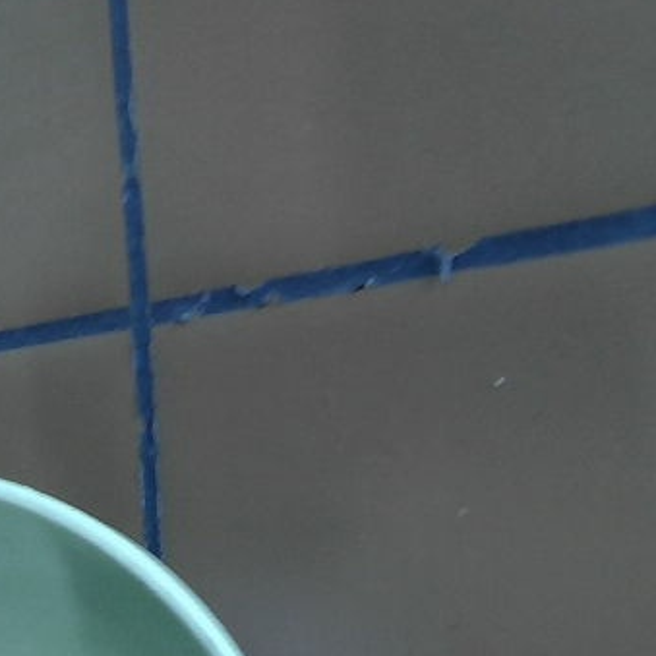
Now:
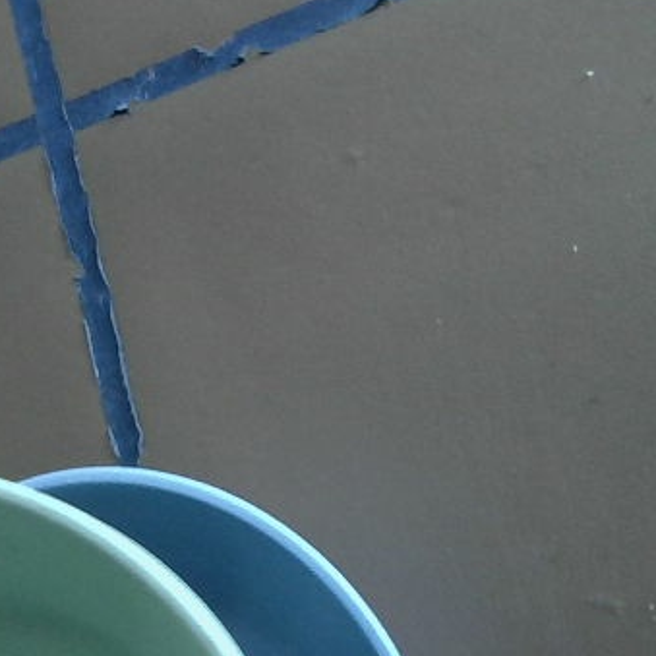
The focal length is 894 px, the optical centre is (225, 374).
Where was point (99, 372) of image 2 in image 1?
[144, 504]
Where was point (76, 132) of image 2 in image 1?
[152, 327]
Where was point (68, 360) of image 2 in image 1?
[126, 489]
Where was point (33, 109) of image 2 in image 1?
[129, 302]
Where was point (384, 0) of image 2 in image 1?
[366, 285]
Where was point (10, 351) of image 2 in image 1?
[93, 472]
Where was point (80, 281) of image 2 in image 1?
[141, 434]
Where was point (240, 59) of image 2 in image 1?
[265, 303]
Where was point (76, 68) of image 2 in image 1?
[159, 280]
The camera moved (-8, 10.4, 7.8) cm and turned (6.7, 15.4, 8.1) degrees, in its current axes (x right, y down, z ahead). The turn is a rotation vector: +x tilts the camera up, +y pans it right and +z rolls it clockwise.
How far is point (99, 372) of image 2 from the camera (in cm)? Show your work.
Same point in image 1: (144, 504)
Lens distortion: small
With the camera's turn undone = (144, 504) rotated by (-6.7, -15.4, -8.1) degrees = (-86, 654)
Shift in y = 654 - 372 = 282 px
Pixels from centre = 654 - 374 = 280 px
Depth = (focal length * move down - pixels from centre * move ahead) / shift = (894 * 10.4 - 280 * 7.8) / 282 = (9297.6 - 2184) / 282 = 7113.6 / 282 = 25.2 cm
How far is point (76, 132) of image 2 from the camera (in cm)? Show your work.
Same point in image 1: (152, 327)
Lens distortion: small
With the camera's turn undone = (152, 327) rotated by (-6.7, -15.4, -8.1) degrees = (-100, 462)
Shift in y = 462 - 132 = 330 px
Pixels from centre = 462 - 374 = 88 px
Depth = (focal length * move down - pixels from centre * move ahead) / shift = (894 * 10.4 - 88 * 7.8) / 330 = (9297.6 - 686.4) / 330 = 8611.2 / 330 = 26.1 cm
